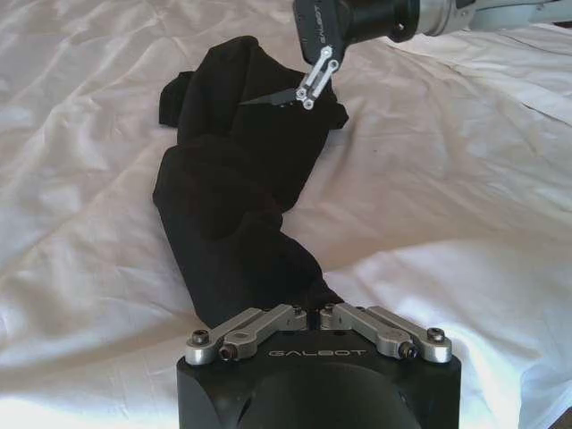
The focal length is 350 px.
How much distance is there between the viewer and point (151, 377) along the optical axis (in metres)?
0.186

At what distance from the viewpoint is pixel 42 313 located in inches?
8.30

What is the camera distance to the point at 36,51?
22.21 inches

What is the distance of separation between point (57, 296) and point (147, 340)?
0.228 ft

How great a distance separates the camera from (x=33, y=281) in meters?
0.229

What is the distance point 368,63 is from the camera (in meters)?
0.805

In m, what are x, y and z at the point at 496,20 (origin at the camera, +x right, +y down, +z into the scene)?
(0.200, -0.191, 0.335)

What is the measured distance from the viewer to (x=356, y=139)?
0.500m

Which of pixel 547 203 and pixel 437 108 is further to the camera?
pixel 437 108

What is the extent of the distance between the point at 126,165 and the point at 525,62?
0.841 metres

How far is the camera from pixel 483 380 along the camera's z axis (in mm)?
246

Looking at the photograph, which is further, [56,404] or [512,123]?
[512,123]

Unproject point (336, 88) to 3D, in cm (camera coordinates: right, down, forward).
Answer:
(9.1, -24.7, 66.0)

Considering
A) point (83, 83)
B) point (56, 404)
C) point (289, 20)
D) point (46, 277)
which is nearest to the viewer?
point (56, 404)

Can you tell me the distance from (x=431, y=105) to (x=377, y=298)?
1.662 feet

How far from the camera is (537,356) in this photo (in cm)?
26.3

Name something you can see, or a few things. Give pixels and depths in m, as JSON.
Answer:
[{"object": "black cloth", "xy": [233, 232], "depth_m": 0.267}]

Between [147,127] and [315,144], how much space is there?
8.01 inches
